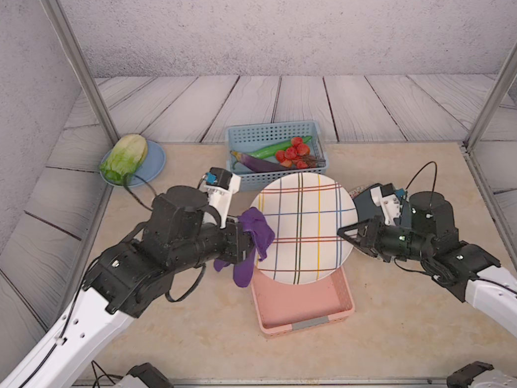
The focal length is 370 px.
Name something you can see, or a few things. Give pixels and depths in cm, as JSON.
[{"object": "green cucumber", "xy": [265, 153], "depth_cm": 118.4}]
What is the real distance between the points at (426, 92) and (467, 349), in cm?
70.3
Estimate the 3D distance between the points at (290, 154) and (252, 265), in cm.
43.8
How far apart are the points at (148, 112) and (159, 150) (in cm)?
12.4
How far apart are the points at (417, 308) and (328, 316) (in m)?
0.248
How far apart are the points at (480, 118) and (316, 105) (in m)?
0.519
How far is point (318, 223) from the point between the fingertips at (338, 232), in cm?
4.7
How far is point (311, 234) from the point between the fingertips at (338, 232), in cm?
5.7
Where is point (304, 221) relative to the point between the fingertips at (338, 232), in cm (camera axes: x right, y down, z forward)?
-6.7, -1.7, 4.0
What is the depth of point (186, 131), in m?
1.243
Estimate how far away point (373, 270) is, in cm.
94.9
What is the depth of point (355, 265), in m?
0.952
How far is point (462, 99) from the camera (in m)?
1.149
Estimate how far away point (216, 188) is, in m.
0.581
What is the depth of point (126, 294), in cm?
43.5
